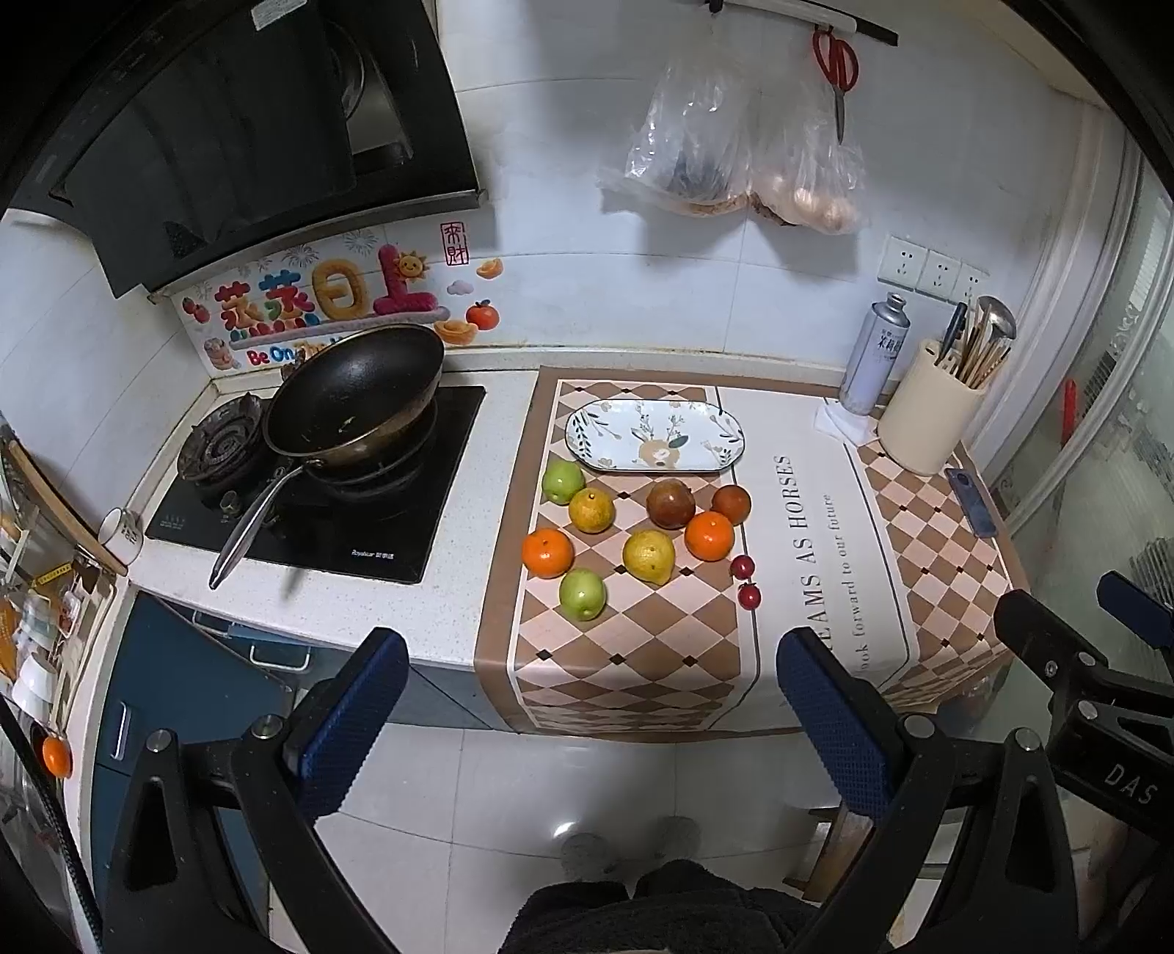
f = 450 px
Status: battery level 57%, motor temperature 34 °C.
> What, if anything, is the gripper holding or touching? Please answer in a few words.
Nothing at all
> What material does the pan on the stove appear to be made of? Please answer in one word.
Metal
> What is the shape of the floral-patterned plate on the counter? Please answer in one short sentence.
The plate is an elongated rectangle with rounded ends.
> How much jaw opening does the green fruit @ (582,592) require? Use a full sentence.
A gripper closing on the green fruit @ (582,592) needs an opening of about 2.2 in.
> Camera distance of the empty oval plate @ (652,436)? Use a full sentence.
The distance from the camera to the empty oval plate @ (652,436) is 27.9 in.
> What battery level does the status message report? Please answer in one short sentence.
The reported battery level is 57%.
